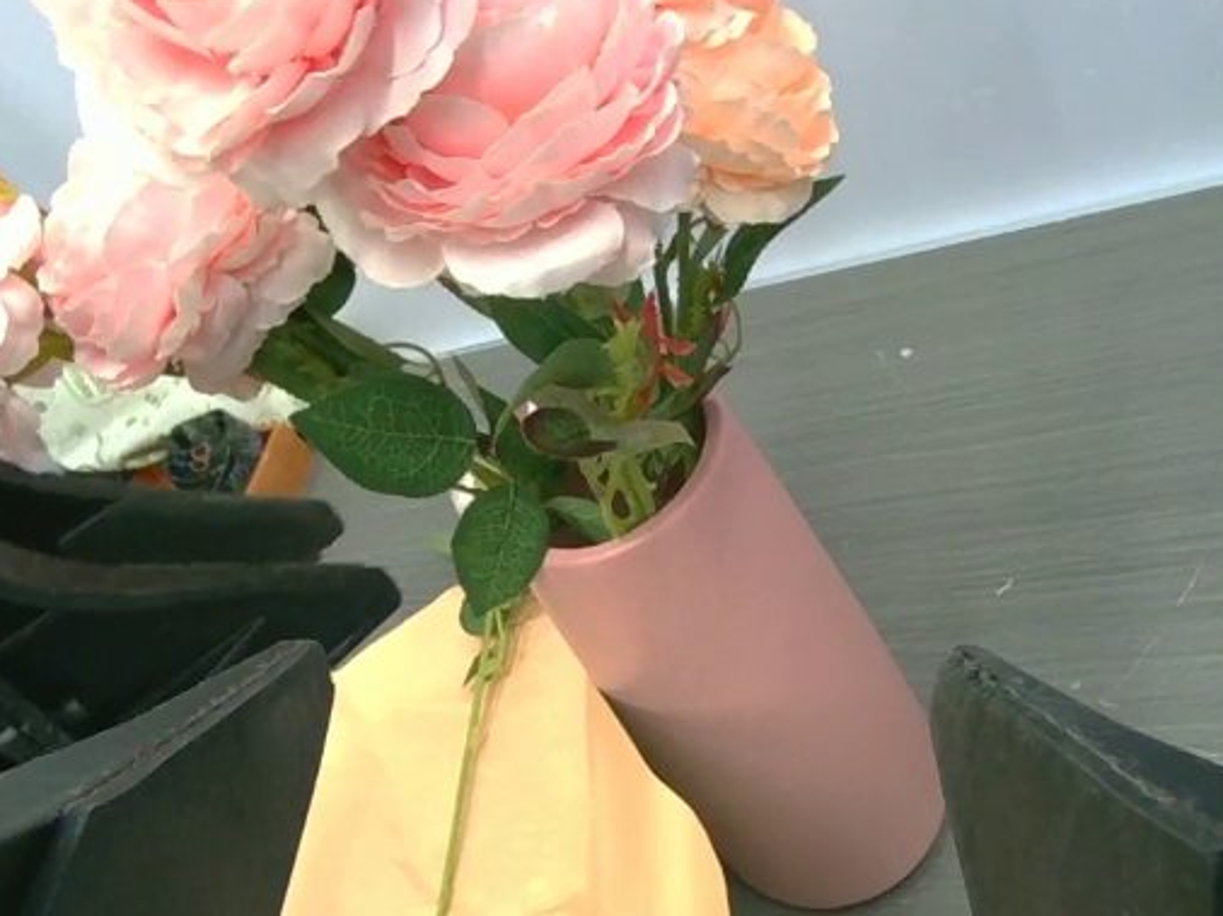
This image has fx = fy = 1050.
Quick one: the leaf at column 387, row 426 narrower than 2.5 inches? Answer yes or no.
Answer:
yes
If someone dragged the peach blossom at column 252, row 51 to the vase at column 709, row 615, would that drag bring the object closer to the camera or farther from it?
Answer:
farther
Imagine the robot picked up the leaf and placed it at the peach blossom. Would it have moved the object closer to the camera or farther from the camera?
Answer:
closer
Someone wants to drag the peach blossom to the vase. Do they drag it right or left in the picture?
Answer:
right
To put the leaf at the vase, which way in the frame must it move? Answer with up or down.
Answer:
down
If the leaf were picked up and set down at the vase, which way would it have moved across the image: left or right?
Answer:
right
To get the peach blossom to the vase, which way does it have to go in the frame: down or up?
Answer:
down
